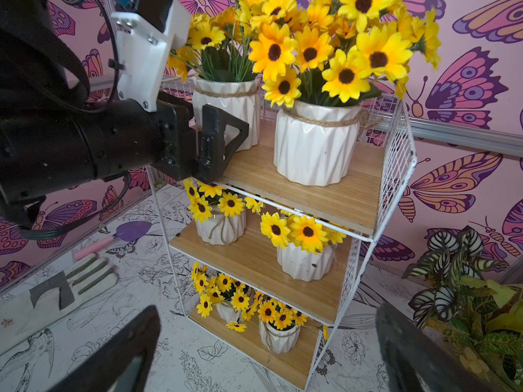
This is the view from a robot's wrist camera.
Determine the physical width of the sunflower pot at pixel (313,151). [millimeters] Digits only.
83

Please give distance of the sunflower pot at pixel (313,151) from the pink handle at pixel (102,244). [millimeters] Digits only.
736

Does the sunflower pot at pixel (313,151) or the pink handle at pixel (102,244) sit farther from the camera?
pink handle

